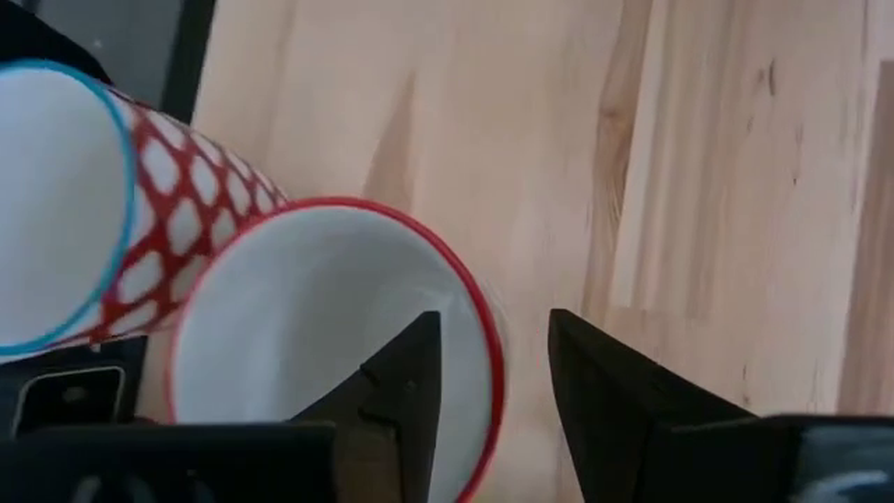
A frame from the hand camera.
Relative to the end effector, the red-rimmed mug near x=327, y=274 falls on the left.
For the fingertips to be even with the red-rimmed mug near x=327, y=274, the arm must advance 3 cm.
